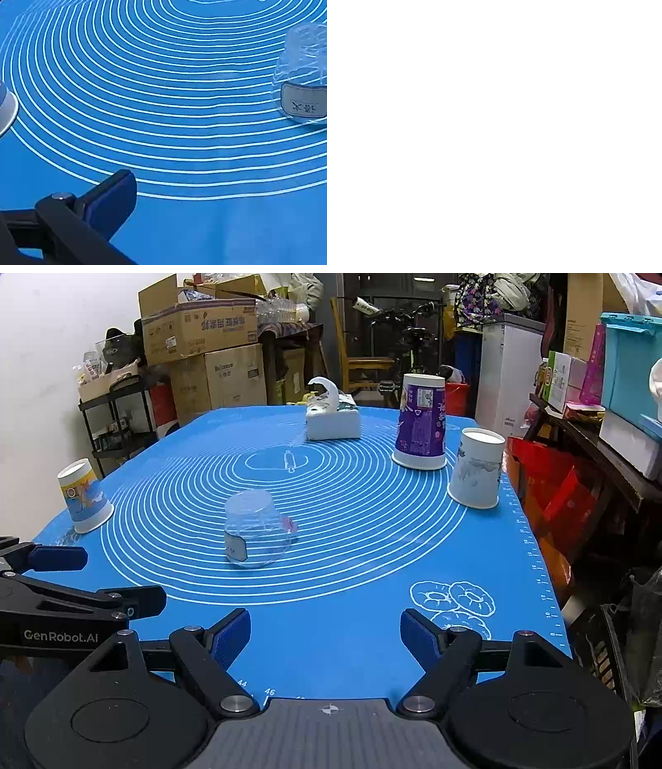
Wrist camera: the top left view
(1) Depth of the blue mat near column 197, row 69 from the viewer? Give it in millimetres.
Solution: ~298 mm.
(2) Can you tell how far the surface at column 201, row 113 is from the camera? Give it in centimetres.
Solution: ~26.3 cm.
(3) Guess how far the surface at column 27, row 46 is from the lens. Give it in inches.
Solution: ~15.1 in.
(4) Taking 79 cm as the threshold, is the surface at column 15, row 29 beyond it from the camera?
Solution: No.
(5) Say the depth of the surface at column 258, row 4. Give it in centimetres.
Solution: ~35.4 cm.
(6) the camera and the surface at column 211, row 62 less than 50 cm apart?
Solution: Yes.
